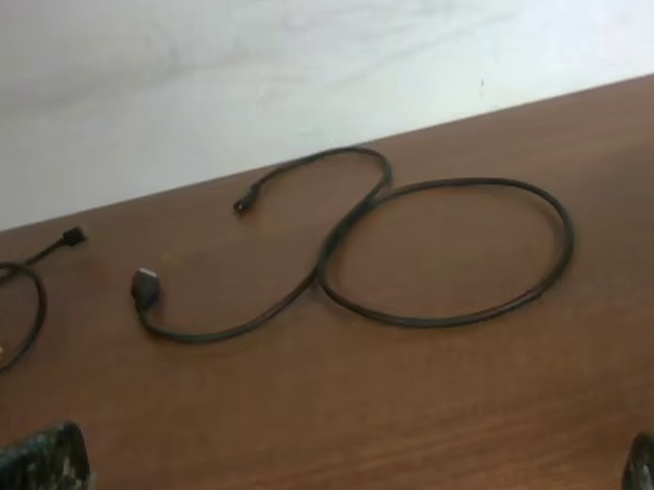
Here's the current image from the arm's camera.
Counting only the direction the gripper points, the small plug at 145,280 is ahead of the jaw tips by 322 mm.
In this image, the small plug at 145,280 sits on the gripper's left.
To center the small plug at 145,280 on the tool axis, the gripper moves 177 mm to the left and 140 mm down.
